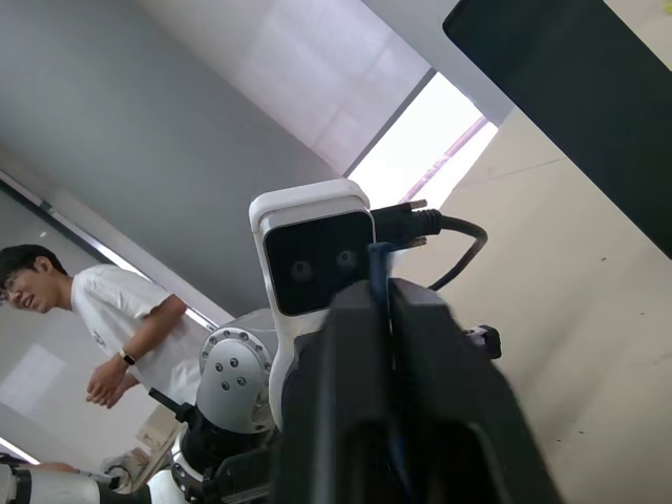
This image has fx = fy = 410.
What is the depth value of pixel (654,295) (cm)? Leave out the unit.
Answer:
22.1
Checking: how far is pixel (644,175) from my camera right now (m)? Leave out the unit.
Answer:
0.166
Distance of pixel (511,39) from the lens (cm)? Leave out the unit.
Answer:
15.1
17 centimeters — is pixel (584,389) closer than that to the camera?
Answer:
no
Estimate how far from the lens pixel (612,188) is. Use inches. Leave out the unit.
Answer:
6.5
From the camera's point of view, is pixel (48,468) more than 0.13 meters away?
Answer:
yes
